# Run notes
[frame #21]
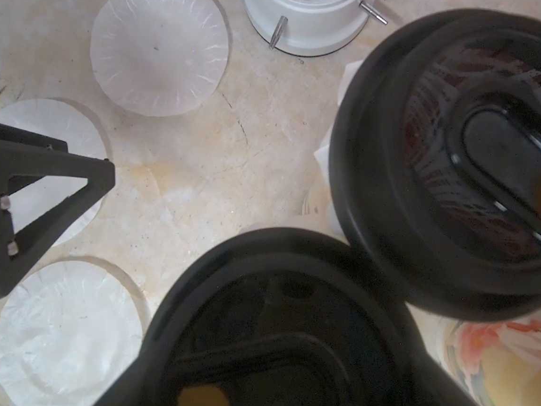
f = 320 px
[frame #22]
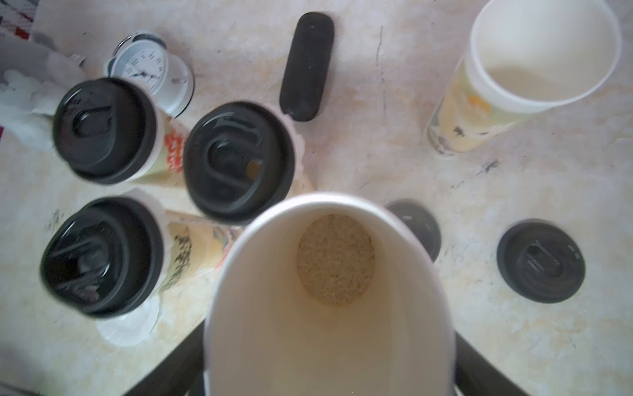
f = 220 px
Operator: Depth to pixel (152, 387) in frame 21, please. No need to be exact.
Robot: approx. 9 centimeters
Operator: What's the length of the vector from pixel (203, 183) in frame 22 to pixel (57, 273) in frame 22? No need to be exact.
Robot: approx. 13 centimeters
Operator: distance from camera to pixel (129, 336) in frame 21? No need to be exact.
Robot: approx. 25 centimeters
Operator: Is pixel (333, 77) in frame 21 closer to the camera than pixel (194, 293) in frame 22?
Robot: yes
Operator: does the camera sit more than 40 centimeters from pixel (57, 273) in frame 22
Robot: no
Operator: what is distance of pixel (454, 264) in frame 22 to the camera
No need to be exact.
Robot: approx. 30 centimeters
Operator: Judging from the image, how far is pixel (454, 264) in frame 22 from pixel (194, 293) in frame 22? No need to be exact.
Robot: approx. 38 centimeters
